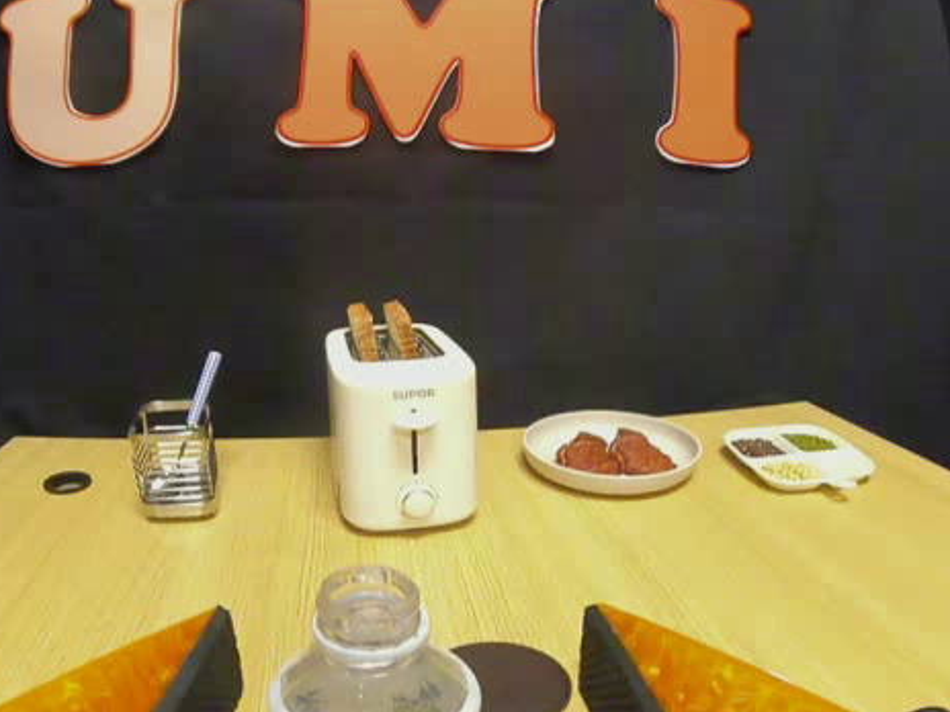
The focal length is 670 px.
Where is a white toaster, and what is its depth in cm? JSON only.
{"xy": [402, 457], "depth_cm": 50.2}
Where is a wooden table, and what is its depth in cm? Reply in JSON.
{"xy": [910, 586], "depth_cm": 38.1}
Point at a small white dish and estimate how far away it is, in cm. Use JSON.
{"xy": [795, 461], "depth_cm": 61.0}
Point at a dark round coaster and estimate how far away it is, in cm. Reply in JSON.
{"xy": [516, 688], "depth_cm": 34.5}
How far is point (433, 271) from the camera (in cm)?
78.2
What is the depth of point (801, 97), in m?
0.809
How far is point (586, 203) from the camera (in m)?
0.792
